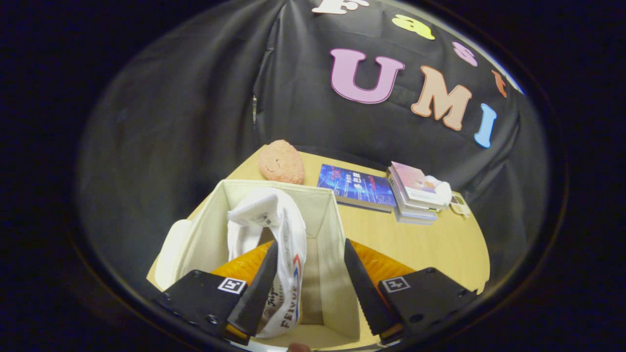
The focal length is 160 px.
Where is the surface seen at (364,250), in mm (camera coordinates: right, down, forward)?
(40, 67, 121)

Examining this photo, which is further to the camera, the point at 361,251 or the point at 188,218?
the point at 188,218

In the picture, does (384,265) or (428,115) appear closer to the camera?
(384,265)

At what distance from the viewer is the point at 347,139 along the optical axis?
2.483ft

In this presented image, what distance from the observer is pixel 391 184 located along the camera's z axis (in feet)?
1.792

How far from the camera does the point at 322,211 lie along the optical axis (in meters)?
0.281

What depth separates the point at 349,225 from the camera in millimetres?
406

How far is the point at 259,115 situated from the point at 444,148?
1.004 m

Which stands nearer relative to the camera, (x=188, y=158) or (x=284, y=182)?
(x=284, y=182)

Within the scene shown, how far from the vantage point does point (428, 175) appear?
29.61 inches

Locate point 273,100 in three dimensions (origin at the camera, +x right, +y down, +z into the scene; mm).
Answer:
(-219, -472, 690)

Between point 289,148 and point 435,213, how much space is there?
564 mm

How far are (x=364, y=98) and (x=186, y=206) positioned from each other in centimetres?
101.5

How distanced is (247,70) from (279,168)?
1.969 feet

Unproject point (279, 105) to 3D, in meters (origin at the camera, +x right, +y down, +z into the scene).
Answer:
(-0.183, -0.440, 0.702)

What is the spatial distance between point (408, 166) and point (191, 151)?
2.997 feet

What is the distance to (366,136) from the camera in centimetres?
72.3

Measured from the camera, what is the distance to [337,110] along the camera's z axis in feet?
2.219

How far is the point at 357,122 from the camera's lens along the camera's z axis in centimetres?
69.1

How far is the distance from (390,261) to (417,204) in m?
0.412

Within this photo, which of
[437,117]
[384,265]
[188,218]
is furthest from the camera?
[437,117]

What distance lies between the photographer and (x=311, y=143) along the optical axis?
0.812m

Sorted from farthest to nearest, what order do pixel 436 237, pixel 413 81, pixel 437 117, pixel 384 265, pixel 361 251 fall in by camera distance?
1. pixel 437 117
2. pixel 413 81
3. pixel 436 237
4. pixel 361 251
5. pixel 384 265
